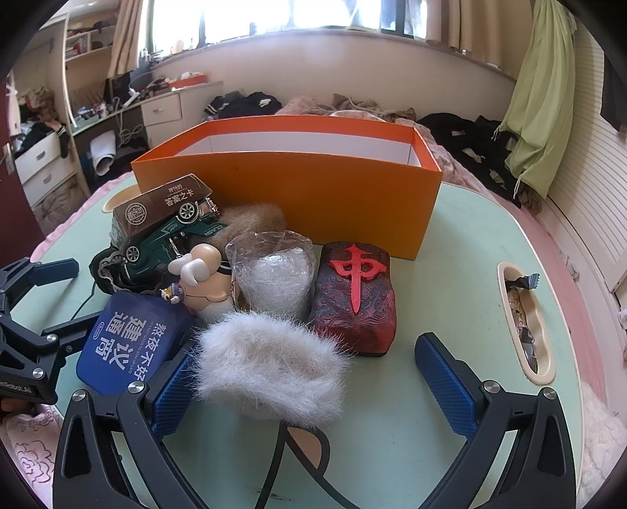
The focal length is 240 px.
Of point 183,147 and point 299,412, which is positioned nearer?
point 299,412

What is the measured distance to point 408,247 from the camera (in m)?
0.152

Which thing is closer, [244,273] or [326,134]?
[244,273]

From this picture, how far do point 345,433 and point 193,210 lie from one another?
13.0 centimetres

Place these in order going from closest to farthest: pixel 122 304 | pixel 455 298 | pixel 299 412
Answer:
pixel 299 412, pixel 122 304, pixel 455 298

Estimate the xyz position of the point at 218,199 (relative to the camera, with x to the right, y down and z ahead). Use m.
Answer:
(-0.069, -0.049, 0.163)

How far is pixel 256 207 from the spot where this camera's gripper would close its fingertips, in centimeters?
7.8

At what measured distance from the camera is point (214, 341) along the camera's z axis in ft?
0.235

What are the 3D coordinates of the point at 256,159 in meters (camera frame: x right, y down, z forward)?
(-0.034, -0.065, 0.135)

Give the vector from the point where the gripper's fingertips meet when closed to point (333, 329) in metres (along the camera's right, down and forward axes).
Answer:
(0.007, -0.011, -0.035)

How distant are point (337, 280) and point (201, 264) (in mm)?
62

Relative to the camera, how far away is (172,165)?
5.82 inches

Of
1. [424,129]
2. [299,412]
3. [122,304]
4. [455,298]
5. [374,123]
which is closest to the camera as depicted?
[299,412]

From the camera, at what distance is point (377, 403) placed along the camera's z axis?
0.091 m

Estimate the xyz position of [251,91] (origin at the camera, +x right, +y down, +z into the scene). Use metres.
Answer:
(-0.378, -1.079, 1.176)

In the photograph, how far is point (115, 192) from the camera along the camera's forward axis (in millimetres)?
279

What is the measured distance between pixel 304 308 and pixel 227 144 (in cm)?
24.3

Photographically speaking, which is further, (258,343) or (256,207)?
(256,207)

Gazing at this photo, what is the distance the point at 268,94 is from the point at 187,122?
0.510m

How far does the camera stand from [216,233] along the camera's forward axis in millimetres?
117

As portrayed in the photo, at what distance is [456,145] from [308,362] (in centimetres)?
126.3

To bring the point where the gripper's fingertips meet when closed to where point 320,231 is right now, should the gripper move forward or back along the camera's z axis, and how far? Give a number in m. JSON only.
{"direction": "forward", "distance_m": 0.033}

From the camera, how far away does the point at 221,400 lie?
0.225 feet

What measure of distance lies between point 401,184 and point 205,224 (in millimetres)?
110

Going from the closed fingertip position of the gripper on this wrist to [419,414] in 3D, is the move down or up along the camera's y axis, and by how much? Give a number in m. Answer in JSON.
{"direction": "down", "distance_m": 0.030}

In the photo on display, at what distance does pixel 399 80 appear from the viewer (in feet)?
3.100

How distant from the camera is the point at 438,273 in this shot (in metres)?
0.153
